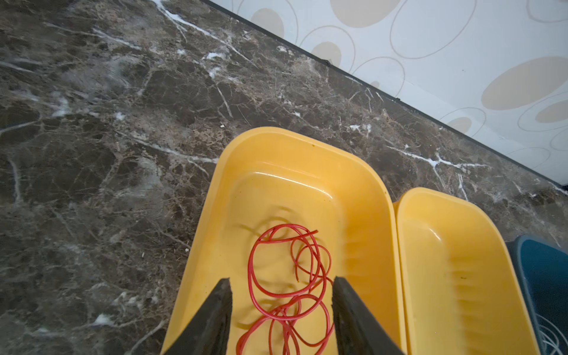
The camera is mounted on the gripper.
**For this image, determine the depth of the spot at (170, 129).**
8.1 inches

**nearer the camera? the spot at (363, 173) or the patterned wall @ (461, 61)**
the spot at (363, 173)

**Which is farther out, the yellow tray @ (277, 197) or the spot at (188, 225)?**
the yellow tray @ (277, 197)

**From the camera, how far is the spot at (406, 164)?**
12.5 inches

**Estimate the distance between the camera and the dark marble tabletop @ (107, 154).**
7.1 inches

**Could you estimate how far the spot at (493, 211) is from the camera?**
14.1 inches

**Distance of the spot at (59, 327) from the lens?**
5.4 inches

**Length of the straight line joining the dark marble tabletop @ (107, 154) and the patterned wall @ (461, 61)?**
20.1 inches

